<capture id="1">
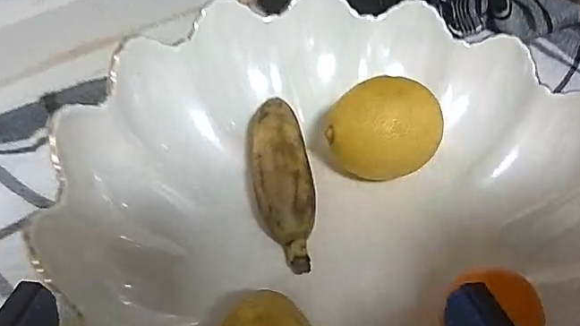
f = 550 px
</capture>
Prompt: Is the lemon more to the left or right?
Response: right

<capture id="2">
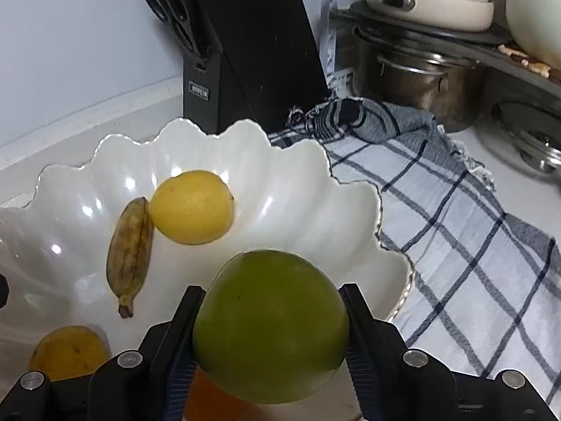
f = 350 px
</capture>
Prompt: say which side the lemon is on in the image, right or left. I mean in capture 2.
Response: left

